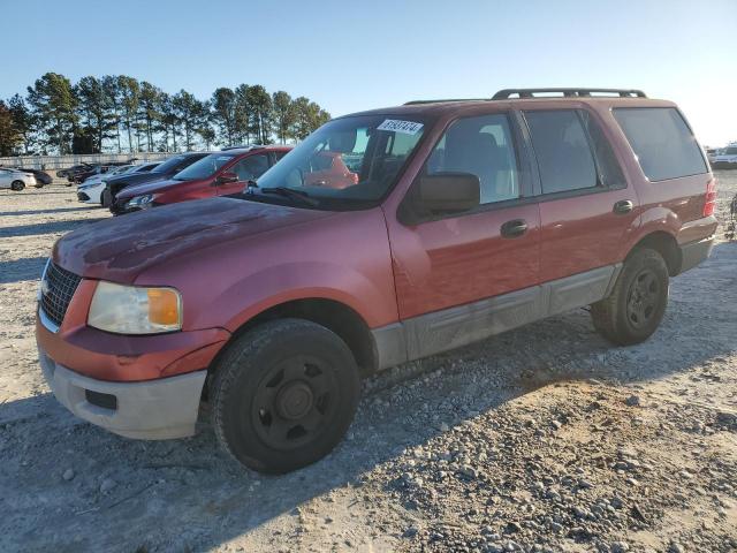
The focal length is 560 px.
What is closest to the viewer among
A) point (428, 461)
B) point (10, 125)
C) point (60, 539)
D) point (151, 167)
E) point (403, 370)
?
point (60, 539)

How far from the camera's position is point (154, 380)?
8.28 feet

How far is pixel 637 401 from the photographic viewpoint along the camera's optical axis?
11.9ft

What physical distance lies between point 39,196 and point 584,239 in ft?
97.0

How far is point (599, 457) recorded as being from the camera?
9.88ft

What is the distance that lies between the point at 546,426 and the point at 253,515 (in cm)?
177

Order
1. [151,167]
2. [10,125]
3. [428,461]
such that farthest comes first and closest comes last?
[10,125] → [151,167] → [428,461]

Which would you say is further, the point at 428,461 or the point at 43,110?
the point at 43,110

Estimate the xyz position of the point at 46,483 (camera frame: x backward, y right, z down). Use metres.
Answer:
(-2.98, -1.71, 1.10)

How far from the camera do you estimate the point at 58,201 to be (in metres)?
24.1

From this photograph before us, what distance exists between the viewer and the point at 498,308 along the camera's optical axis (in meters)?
3.61

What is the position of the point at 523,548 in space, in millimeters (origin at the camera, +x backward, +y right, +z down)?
(-2365, 654, 1151)

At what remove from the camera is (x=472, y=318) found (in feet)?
11.5

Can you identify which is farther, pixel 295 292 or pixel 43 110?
pixel 43 110

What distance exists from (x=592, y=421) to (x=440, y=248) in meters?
1.41

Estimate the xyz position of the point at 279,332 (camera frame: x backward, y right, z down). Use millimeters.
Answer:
(-2744, -438, 274)

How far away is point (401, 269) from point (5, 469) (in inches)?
97.2

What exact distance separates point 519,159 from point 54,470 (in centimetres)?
337

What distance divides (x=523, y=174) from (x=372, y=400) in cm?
182

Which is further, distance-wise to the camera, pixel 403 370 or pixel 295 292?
pixel 403 370

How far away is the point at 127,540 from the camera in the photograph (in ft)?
8.25

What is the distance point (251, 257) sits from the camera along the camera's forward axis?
8.87 feet

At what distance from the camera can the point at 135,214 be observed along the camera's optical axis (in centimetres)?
362
